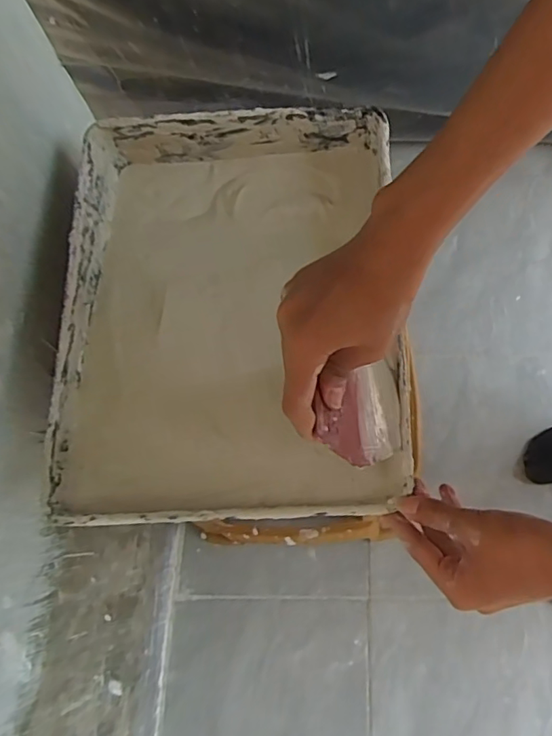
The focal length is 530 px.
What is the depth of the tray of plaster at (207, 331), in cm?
44.9
